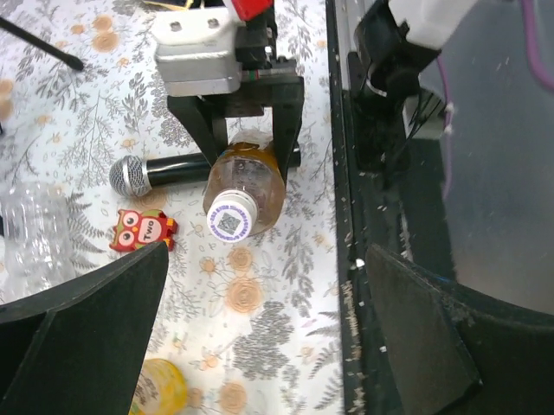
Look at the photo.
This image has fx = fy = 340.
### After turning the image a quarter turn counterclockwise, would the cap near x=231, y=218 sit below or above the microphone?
Above.

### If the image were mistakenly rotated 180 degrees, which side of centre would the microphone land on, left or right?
Right.

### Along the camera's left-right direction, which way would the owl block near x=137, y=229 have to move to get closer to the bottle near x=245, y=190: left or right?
Right.

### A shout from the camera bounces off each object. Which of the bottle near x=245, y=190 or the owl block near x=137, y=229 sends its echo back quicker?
The bottle.

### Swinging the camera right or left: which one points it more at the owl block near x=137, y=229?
Left.

